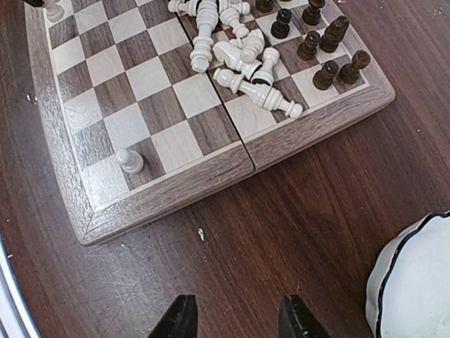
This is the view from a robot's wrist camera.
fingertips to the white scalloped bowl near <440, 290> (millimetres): 232
